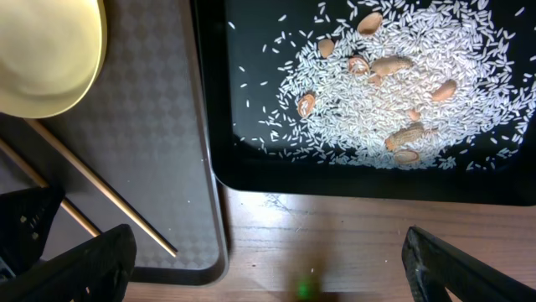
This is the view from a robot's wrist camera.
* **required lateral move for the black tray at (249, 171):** left
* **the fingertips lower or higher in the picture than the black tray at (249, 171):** lower
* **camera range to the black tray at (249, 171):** 0.26 meters
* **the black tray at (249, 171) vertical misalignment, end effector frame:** 0.05 meters down
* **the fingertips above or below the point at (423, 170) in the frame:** below
